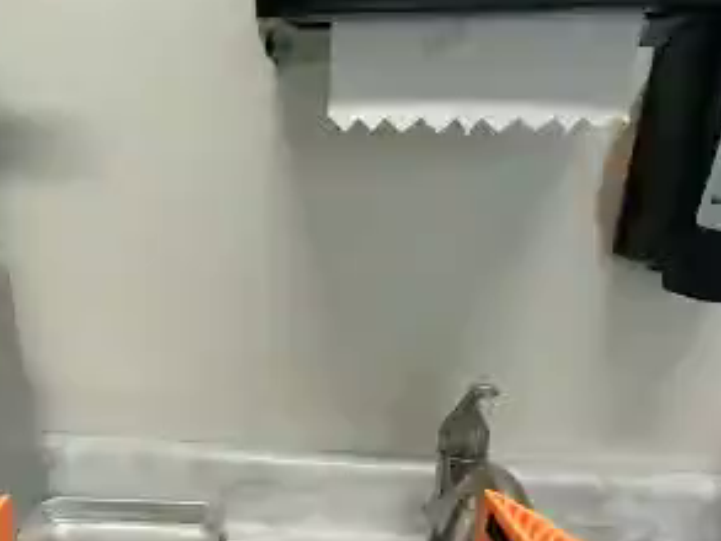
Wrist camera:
Prompt: Looking at this photo, would you say the spot at pixel 333,500 is nearer to the camera than the spot at pixel 318,3?
Response: no

Prompt: Range to the spot at pixel 596,8, in cm? Answer in a sentence.
Response: The camera depth at the spot at pixel 596,8 is 41.6 cm.

Prompt: Report the depth value at the spot at pixel 291,175. [cm] Answer in a sentence.
Response: Along the camera's viewing axis, the spot at pixel 291,175 is 62.7 cm out.

Prompt: Tell me how far into the scene the spot at pixel 618,266 sits, measured from the camera. [cm] Answer in a sentence.
Response: Measured from the camera, the spot at pixel 618,266 is 66.1 cm away.

